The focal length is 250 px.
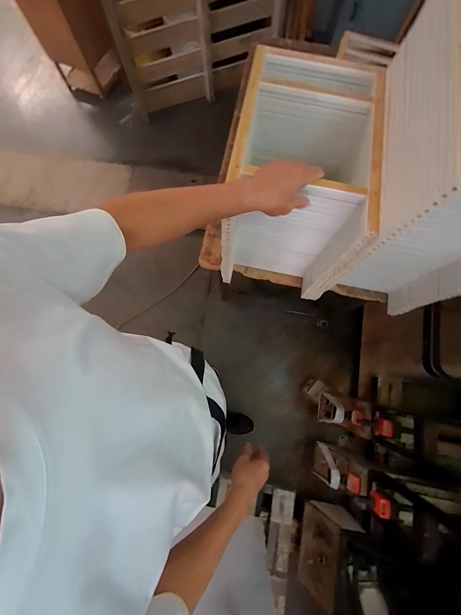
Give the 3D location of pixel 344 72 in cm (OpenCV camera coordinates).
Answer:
(24.3, -49.9, 53.7)

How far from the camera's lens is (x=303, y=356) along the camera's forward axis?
150.2cm

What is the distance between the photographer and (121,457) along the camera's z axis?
19.9 centimetres

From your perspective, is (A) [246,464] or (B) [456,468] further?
(B) [456,468]

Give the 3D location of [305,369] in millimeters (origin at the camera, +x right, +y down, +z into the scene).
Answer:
(439, 364, 1482)

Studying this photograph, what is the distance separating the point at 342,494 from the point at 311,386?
52.9 cm

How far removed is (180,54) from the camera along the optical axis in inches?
71.43

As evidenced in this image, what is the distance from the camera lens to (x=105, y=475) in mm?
180

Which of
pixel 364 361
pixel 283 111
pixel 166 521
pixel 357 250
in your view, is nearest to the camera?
pixel 166 521

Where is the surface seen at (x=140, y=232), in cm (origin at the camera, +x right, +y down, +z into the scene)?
(-14.0, -11.6, 39.2)

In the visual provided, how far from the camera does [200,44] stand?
1.790 meters

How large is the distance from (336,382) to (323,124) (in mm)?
1256

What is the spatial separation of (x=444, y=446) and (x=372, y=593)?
54.9 cm

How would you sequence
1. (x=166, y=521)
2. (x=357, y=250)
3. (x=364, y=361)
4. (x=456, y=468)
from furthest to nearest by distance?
(x=364, y=361)
(x=456, y=468)
(x=357, y=250)
(x=166, y=521)

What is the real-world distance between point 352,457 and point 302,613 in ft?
2.629

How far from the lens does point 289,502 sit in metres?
1.197

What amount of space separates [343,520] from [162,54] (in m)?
2.985

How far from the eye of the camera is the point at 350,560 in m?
0.947

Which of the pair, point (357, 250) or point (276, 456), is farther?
point (276, 456)

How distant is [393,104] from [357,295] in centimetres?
51.9

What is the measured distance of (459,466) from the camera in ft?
3.248

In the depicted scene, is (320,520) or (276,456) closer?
(320,520)

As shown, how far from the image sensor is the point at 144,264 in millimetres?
1677
